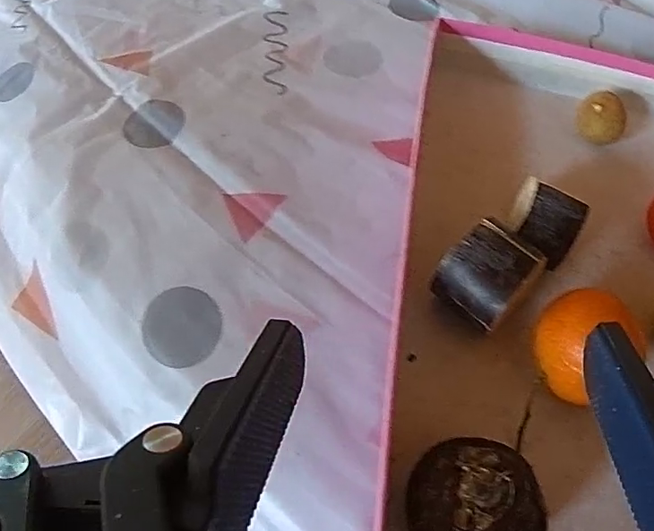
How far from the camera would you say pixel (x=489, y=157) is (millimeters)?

240 mm

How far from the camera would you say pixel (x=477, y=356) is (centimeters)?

19.2 cm

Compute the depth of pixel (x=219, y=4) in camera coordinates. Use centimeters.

30.0 cm

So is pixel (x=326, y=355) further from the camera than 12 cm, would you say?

Yes

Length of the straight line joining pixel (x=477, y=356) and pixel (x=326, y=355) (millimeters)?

54 mm

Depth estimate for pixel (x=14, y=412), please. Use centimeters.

21.1 cm

